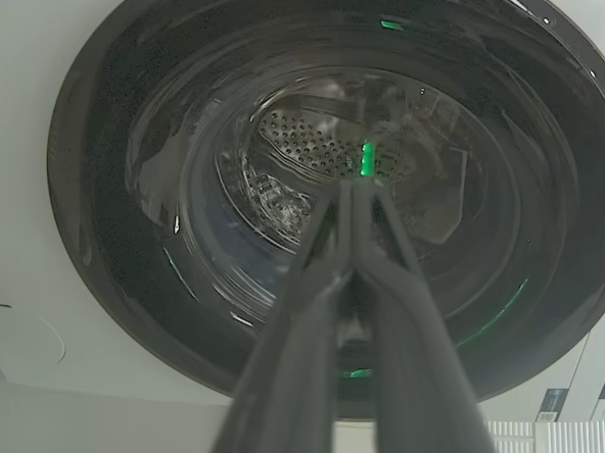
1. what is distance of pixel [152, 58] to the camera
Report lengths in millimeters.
352
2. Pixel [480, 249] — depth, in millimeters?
460
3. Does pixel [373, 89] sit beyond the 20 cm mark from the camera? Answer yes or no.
Yes
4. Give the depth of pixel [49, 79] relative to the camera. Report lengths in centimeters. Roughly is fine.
41
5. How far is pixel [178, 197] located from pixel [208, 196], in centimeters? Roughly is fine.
3
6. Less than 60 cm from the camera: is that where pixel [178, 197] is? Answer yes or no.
Yes
